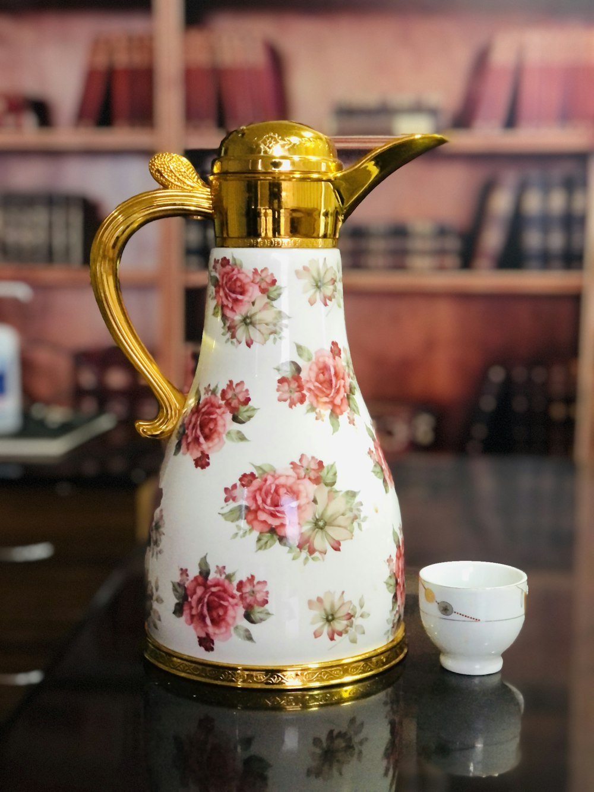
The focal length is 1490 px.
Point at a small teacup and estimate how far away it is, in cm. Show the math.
Pixel: (472, 612)
Endpoints: (468, 561), (477, 674)
Size in the image = sqrt((477 - 468)^2 + (674 - 561)^2) = 113 px
Physical size ≈ 6.1 cm
Depth = focal length * physical size / size in the image = 1490 * 6.1 / 113 = 80.4 cm
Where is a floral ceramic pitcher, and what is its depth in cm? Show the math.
Pixel: (265, 426)
Endpoints: (253, 125), (281, 687)
Size in the image = sqrt((281 - 253)^2 + (687 - 125)^2) = 563 px
Physical size ≈ 29.5 cm
Depth = focal length * physical size / size in the image = 1490 * 29.5 / 563 = 78.1 cm
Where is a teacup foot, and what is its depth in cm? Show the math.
Pixel: (471, 663)
Endpoints: (439, 661), (502, 665)
Size in the image = sqrt((502 - 439)^2 + (665 - 661)^2) = 63 px
Physical size ≈ 3.4 cm
Depth = focal length * physical size / size in the image = 1490 * 3.4 / 63 = 80.4 cm
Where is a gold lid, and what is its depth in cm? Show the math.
Pixel: (277, 151)
Endpoints: (218, 150), (336, 152)
Size in the image = sqrt((336 - 218)^2 + (152 - 150)^2) = 118 px
Physical size ≈ 6.2 cm
Depth = focal length * physical size / size in the image = 1490 * 6.2 / 118 = 78.3 cm
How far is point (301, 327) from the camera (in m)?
0.78
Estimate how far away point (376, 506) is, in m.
0.79
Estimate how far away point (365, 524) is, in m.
0.78
